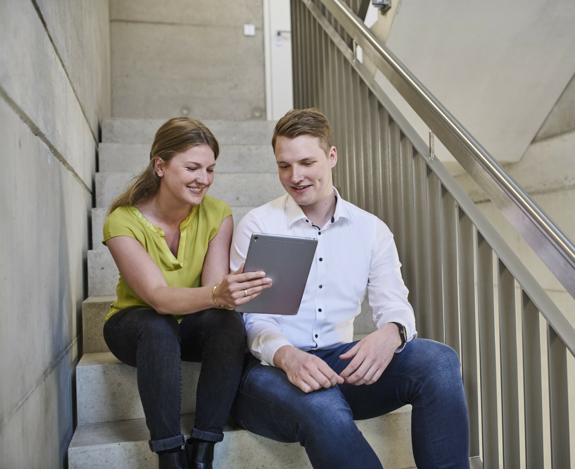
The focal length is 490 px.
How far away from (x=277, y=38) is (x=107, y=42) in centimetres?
144

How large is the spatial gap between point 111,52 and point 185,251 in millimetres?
3195

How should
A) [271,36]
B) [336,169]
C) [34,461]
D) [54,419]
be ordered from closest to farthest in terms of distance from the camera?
[34,461] → [54,419] → [336,169] → [271,36]

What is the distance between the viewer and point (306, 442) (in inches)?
40.8

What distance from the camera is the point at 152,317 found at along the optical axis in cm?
123

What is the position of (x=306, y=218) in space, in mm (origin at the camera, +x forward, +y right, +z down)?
(1425, 55, -47)

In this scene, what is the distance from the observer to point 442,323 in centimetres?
144

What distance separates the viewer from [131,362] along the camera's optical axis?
1341mm

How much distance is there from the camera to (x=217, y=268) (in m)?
1.41

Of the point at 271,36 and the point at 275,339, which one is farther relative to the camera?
the point at 271,36

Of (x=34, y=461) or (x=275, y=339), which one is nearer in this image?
(x=34, y=461)

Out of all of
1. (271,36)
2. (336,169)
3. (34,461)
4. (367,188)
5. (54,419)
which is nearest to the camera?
(34,461)

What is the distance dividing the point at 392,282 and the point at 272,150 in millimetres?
1581

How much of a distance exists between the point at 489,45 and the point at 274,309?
6.12 ft

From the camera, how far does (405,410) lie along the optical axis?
1.42 m

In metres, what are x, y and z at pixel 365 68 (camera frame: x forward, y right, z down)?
(1.96, 0.31, -0.66)

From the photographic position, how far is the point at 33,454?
0.98 metres

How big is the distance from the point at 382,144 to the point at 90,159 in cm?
131

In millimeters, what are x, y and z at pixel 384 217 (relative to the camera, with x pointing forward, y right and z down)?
(1791, 355, -62)

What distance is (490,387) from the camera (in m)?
1.27

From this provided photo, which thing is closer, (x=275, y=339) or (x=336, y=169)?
(x=275, y=339)

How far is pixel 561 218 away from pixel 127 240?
2366mm

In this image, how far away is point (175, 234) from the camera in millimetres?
1481
